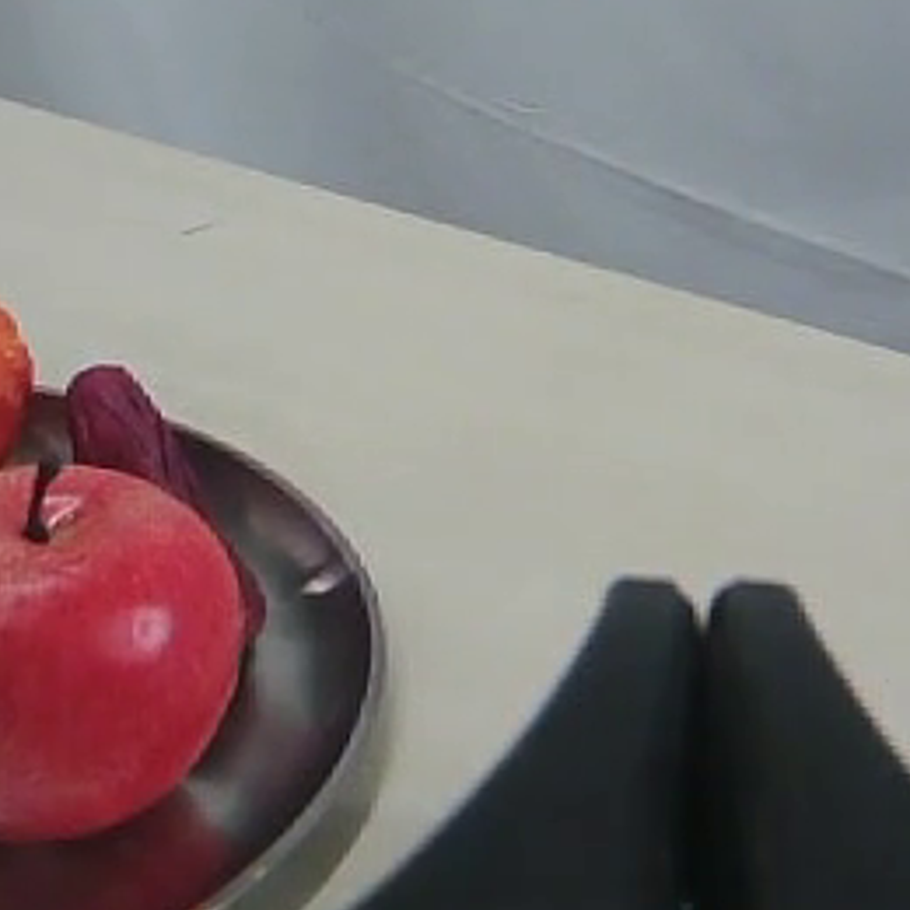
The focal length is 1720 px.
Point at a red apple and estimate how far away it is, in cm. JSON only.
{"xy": [47, 638], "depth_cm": 36.0}
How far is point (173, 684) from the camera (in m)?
0.378
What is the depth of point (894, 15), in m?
1.033
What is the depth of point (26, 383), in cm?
51.1
